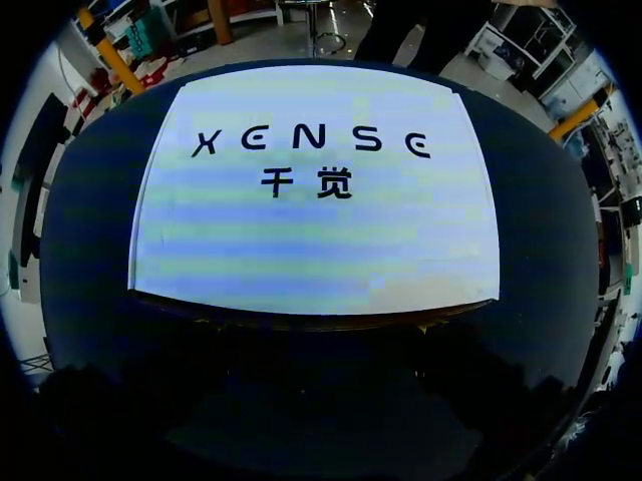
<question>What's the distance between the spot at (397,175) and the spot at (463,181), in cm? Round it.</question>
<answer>4cm.</answer>
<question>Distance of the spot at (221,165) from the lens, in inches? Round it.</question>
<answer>3in.</answer>
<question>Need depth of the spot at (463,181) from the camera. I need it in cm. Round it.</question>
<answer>9cm.</answer>
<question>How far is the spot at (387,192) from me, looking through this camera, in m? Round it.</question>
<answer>0.08m.</answer>
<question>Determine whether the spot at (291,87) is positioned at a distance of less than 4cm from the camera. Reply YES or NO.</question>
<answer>NO.</answer>
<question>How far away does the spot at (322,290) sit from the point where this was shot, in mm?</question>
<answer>75mm.</answer>
